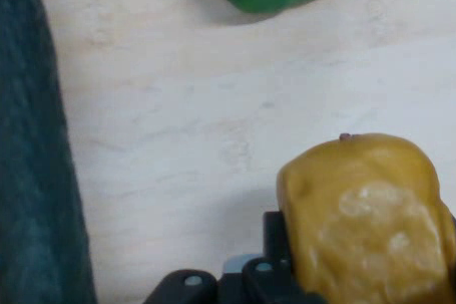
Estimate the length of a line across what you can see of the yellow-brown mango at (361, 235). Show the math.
Physical size ≈ 4.5 cm
Opposite edges: (288, 238), (455, 232)
Size in pixels = √((455 - 288)² + (238 - 232)²) = 167 px
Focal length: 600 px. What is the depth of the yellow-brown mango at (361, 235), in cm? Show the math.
Distance = focal length × physical size / size in pixels = 600 × 4.5 / 167 = 16.2 cm
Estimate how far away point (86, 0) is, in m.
0.296
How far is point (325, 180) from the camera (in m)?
0.169
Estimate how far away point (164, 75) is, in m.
0.286
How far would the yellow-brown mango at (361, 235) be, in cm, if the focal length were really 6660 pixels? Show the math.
Distance = focal length × physical size / size in pixels = 6660 × 4.5 / 167 = 179.5 cm
